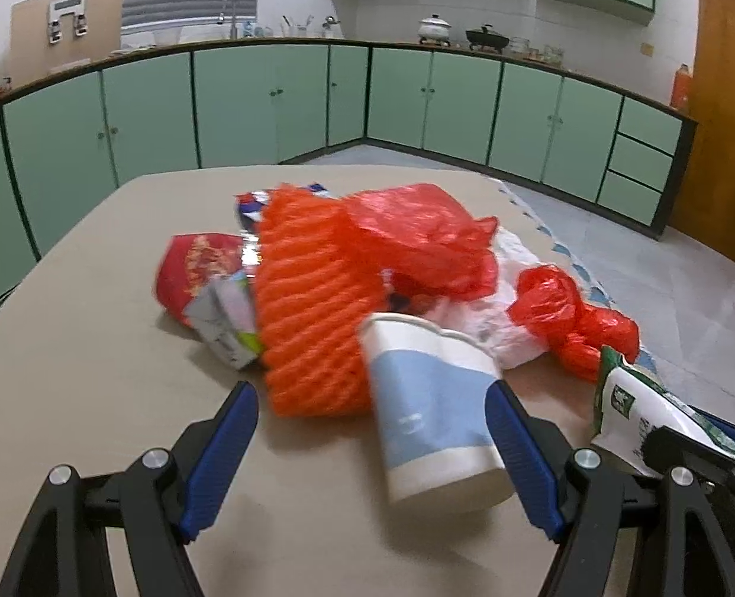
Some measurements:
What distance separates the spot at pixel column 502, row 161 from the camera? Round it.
~80 inches
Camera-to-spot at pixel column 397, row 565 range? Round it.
~5 inches
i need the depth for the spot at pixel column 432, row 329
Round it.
~6 inches
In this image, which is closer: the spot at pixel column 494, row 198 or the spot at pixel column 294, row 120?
the spot at pixel column 494, row 198
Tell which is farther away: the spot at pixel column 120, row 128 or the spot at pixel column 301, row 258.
the spot at pixel column 120, row 128
